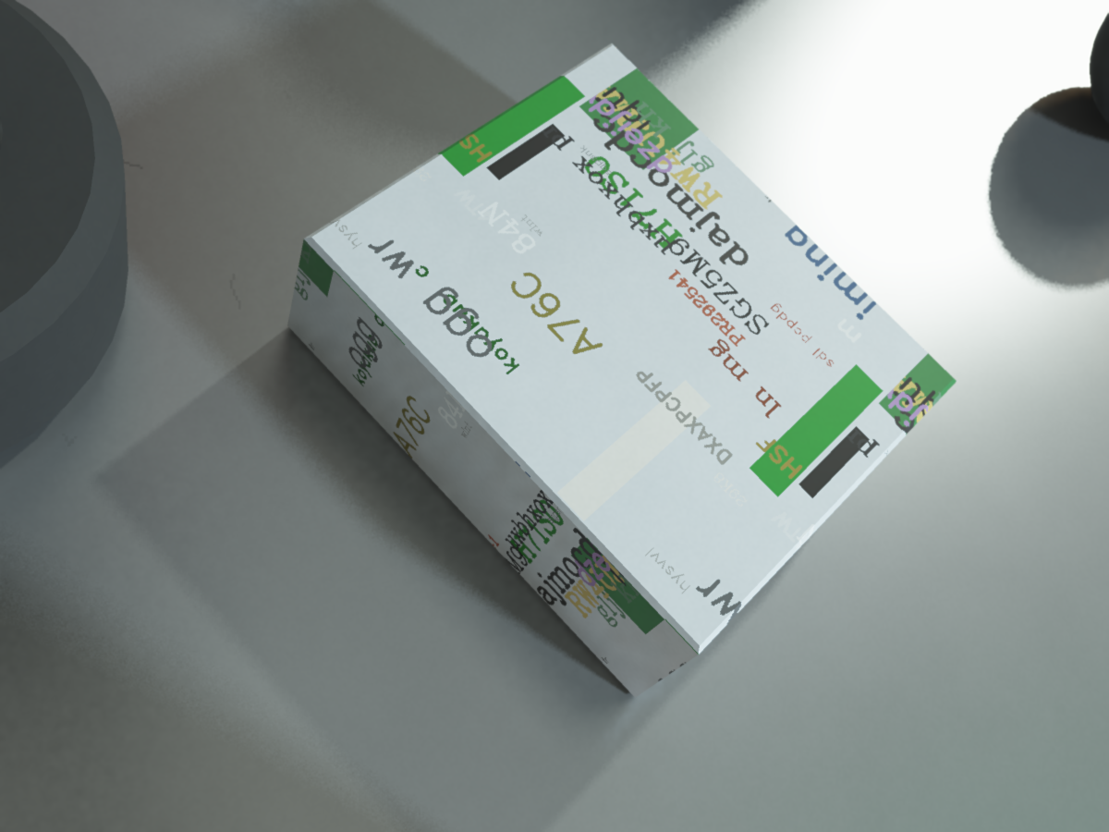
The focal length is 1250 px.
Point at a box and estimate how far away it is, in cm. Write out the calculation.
Pixel: (613, 359)
Opposite edges: (421, 164), (802, 545)
Apparent size = sqrt((802 - 421)^2 + (545 - 164)^2) = 539 px
True size ≈ 8.7 cm
Depth = focal length * true size / apparent size = 1250 * 8.7 / 539 = 20.2 cm
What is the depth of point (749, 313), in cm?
21.0
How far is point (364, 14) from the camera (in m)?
0.25
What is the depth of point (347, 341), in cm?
20.4
